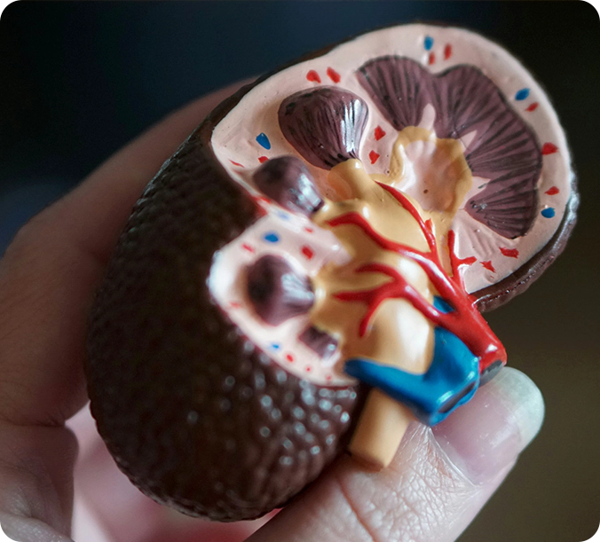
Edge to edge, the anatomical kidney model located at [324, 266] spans 5.1 centimetres.
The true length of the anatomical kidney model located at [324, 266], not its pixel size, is 7.6 centimetres.
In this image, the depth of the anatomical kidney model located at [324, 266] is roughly 11.7 centimetres.
